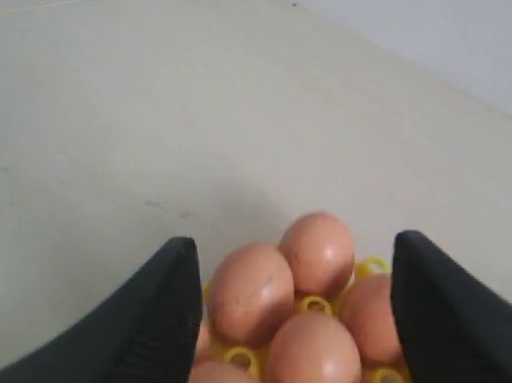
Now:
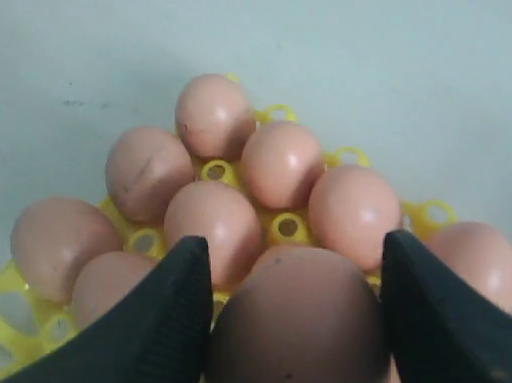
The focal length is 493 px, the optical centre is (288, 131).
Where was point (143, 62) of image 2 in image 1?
[227, 186]
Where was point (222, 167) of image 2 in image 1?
[321, 306]
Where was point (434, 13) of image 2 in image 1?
[499, 215]
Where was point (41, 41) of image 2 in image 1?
[135, 143]
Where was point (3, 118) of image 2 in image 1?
[84, 203]
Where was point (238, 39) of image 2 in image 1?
[318, 189]
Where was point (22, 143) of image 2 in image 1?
[98, 232]
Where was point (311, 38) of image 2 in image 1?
[386, 206]
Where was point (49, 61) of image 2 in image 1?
[139, 162]
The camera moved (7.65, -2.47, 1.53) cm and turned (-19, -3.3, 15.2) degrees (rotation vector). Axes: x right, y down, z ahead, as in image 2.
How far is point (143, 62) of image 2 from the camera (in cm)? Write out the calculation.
In image 1: (227, 186)
Lens distortion: small
Without the rotation = (227, 186) rotated by (19, 3.3, -15.2) degrees = (250, 33)
Disparity in x = 250 − 143 = 107 px
Pixels from centre = 250 − 288 = -38 px
Depth = (focal length × move right − pixels from centre × move ahead) / disparity = (493 × 7.65 − (-38) × 1.53) / 107 = (3771.45 − (-58.14)) / 107 = 3829.59 / 107 = 35.8 cm
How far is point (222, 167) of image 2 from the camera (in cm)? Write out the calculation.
In image 1: (321, 306)
Lens distortion: small
Without the rotation = (321, 306) rotated by (19, 3.3, -15.2) degrees = (369, 121)
Disparity in x = 369 − 222 = 147 px
Pixels from centre = 369 − 288 = 81 px
Depth = (focal length × move right − pixels from centre × move ahead) / disparity = (493 × 7.65 − 81 × 1.53) / 147 = (3771.45 − 123.93) / 147 = 3647.52 / 147 = 24.8 cm
